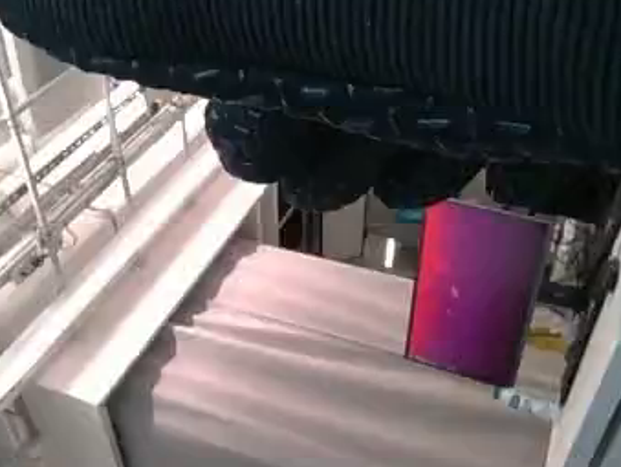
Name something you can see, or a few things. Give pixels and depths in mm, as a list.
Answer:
- glove [477, 8]: 66 mm

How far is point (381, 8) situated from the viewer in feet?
0.229

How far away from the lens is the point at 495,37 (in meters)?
0.067

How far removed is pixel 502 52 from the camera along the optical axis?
0.220 ft

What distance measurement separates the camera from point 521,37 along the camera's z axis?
2.59 inches

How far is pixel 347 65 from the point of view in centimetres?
7.4

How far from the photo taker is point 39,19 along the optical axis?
87 mm

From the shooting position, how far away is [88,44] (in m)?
0.085
